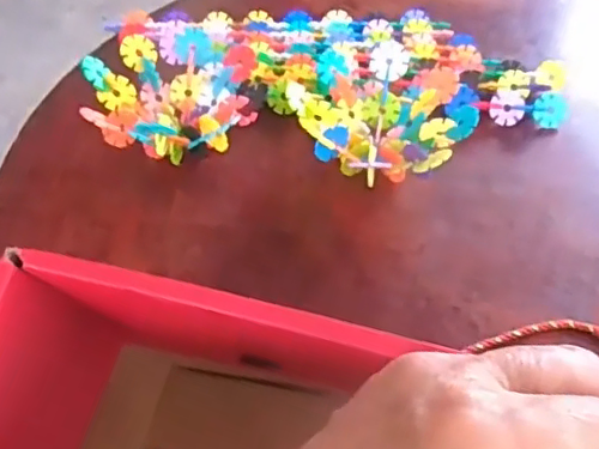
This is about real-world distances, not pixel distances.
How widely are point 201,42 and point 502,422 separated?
1.747ft

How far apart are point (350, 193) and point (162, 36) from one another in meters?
0.257

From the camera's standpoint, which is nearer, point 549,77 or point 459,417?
point 459,417

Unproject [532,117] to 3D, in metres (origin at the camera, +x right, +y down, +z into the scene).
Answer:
(0.213, -0.095, 0.632)

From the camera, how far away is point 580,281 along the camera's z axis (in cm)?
51.3

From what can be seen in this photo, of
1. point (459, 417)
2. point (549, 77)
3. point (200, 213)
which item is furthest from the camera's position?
point (549, 77)

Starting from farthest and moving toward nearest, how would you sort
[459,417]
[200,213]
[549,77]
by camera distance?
[549,77] → [200,213] → [459,417]

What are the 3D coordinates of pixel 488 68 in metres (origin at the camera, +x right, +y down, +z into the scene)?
(0.179, -0.145, 0.659)

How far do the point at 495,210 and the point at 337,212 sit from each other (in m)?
0.130

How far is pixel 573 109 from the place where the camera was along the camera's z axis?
2.119 feet

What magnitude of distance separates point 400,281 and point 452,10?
37.3 centimetres

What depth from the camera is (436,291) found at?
1.642ft

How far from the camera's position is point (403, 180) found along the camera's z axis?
57.6 cm

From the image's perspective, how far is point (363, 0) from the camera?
75.7cm

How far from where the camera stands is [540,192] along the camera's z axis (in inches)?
22.84

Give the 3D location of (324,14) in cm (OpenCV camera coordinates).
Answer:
(2.6, -21.0, 72.1)

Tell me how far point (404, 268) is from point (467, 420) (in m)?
0.383

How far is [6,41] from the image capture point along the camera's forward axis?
1.553 meters

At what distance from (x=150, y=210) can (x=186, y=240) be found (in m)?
0.044

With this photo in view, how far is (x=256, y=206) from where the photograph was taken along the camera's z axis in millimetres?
564

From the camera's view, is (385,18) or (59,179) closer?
(59,179)

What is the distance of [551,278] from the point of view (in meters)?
0.516
